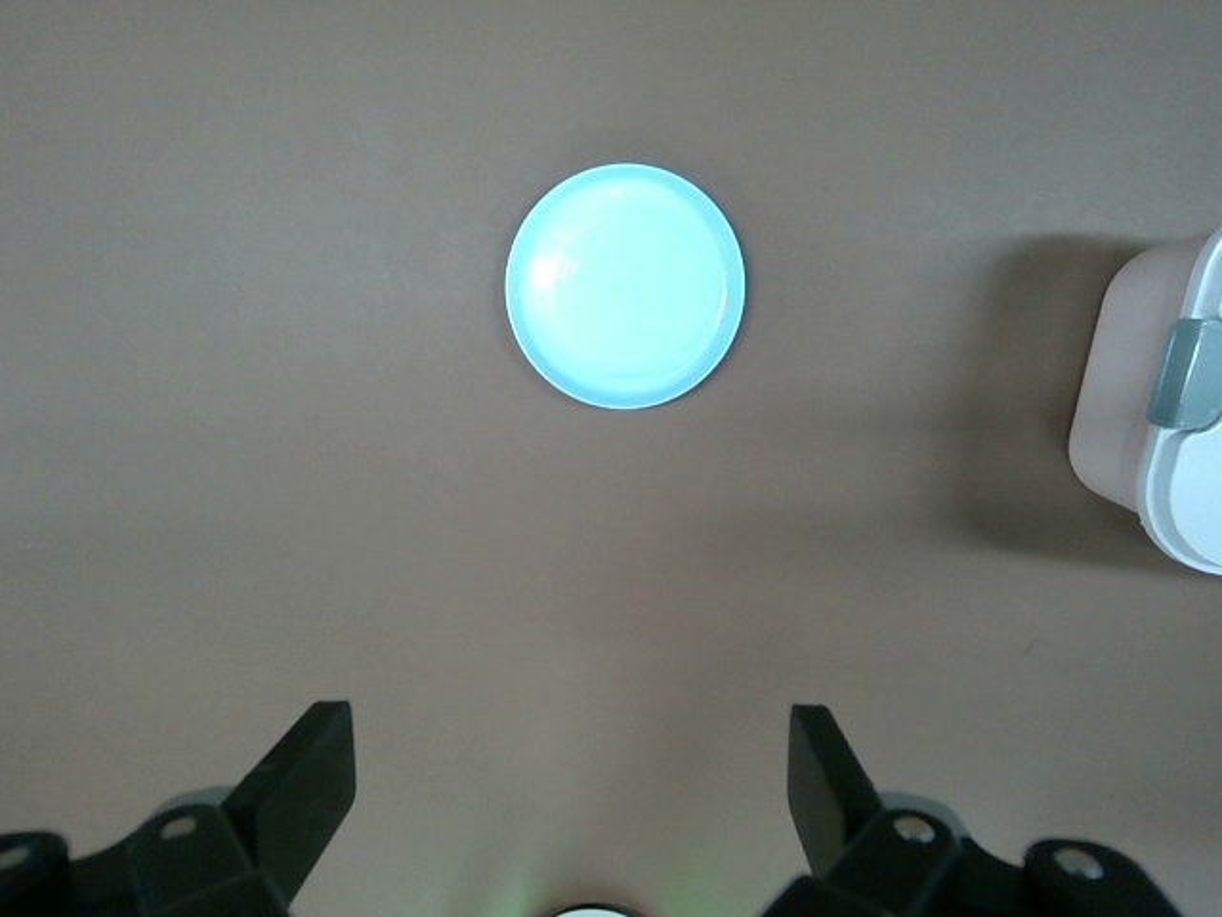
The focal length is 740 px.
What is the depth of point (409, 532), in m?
0.636
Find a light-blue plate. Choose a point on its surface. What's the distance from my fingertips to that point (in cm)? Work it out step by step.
Where the fingertips would meet: pixel (570, 746), depth ~ 16.4 cm
Light-blue plate: pixel (625, 277), depth ~ 57.9 cm
Forward = object depth - fingertip depth = 57.9 - 16.4 = 41.5 cm
Right of the fingertips ~ 1.7 cm
Down from the fingertips ~ -21.0 cm
Total distance = sqrt(forward**2 + right**2 + down**2) = sqrt(41.5**2 + 1.7**2 + (-21.0)**2) = 46.5 cm
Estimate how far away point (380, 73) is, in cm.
56.7
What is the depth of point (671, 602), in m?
0.637
